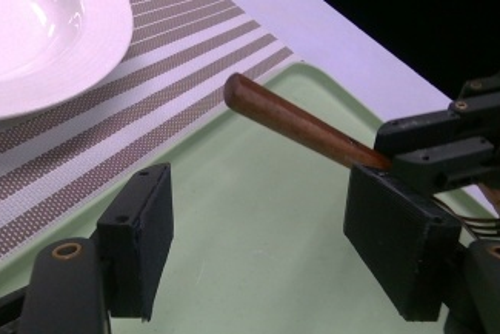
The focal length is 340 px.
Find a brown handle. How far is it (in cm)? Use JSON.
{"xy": [250, 99], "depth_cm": 12.8}
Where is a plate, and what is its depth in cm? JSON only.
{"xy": [2, 57], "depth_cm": 19.3}
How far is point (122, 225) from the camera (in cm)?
7.2
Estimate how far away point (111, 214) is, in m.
0.08
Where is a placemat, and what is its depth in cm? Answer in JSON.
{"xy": [0, 177], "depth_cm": 16.5}
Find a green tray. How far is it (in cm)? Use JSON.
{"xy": [273, 302], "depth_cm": 18.5}
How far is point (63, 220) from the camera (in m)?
0.15
